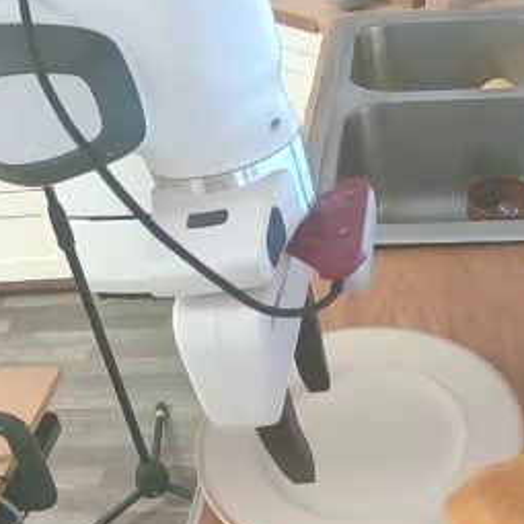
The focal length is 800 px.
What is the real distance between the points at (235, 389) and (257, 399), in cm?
1.3
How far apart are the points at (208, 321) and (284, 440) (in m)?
0.122
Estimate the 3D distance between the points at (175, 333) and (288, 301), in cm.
8.8
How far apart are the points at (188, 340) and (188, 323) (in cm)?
0.8
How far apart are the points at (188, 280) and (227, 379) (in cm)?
5.5
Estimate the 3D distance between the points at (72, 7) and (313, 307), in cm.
26.4
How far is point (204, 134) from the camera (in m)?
0.401
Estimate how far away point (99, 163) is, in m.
0.404
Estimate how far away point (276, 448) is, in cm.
48.8
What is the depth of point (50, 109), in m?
0.379
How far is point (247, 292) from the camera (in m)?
0.397
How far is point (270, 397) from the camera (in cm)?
40.8
